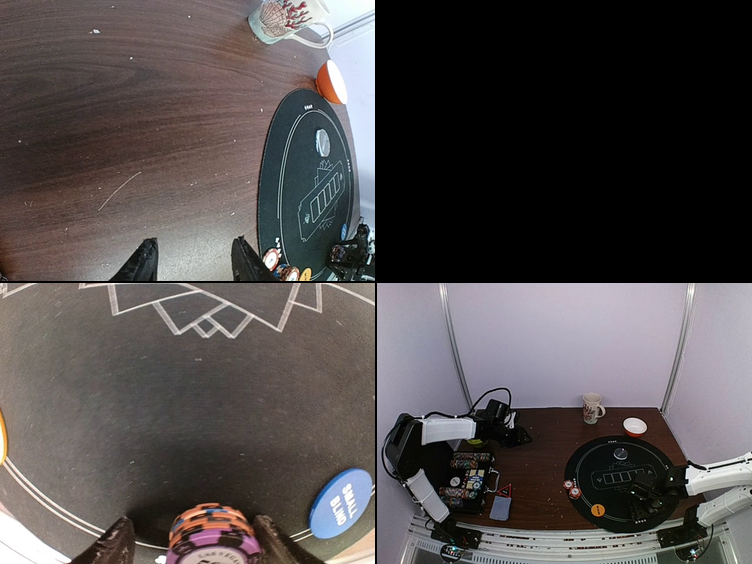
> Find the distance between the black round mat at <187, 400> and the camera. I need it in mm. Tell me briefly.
The depth is 79 mm.
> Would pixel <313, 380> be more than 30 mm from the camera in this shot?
Yes.
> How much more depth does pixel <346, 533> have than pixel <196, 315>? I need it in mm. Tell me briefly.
It's 23 mm farther away.
